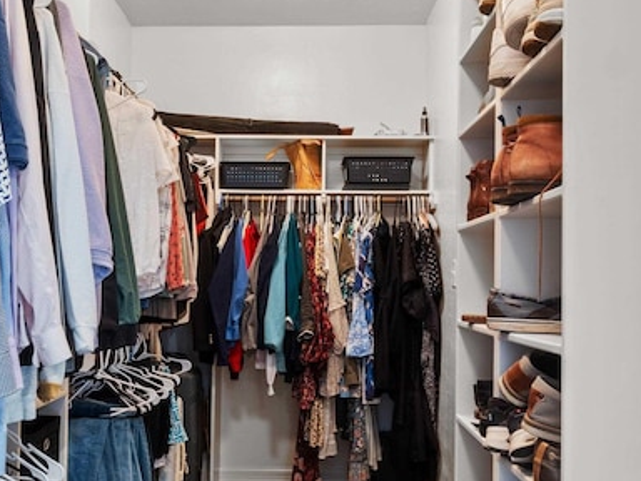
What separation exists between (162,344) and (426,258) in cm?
152

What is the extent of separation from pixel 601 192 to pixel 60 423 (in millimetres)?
1559

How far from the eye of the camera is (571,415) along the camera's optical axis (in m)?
1.02

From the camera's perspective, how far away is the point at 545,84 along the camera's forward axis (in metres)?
1.61

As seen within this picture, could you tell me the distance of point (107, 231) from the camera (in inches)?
52.0

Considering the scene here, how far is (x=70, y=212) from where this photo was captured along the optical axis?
120 cm

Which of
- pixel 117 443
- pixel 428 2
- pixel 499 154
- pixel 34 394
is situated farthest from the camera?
pixel 428 2

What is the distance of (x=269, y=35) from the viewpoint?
12.8ft

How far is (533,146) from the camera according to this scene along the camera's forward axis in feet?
4.71

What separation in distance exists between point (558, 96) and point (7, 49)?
1293 millimetres

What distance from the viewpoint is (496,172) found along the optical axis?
158 centimetres

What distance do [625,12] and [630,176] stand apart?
0.76ft

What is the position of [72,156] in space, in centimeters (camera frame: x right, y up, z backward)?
(-48, 16, -123)

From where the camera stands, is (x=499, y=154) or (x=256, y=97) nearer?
(x=499, y=154)

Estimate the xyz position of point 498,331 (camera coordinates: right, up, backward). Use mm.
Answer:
(436, -225, -1625)

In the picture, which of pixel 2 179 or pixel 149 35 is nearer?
pixel 2 179

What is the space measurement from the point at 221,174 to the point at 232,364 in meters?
1.03

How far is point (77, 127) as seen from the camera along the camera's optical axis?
1.35 metres

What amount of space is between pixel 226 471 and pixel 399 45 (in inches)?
105

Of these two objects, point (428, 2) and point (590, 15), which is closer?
point (590, 15)

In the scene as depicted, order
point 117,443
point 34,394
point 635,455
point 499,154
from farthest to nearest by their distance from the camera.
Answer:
point 117,443 > point 499,154 > point 34,394 > point 635,455

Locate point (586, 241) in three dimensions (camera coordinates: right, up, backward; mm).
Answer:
(400, -2, -1005)

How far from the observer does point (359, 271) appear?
3282 mm
